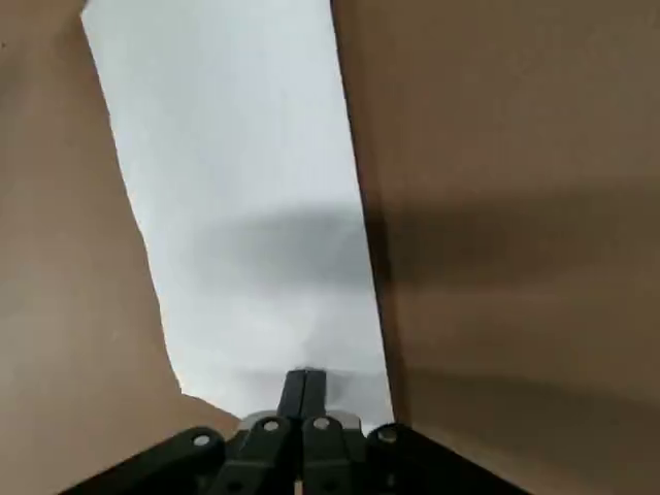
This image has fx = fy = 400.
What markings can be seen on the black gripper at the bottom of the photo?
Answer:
It has several round, silvery screw heads on it.
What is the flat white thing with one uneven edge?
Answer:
It looks like a torn or roughly cut piece of paper.
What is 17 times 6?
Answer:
It is 102.
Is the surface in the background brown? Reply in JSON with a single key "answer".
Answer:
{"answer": "yes"}
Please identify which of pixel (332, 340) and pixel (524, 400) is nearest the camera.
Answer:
Pixel (524, 400)
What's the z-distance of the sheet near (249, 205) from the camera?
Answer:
6.4 inches
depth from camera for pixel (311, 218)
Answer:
5.9 inches
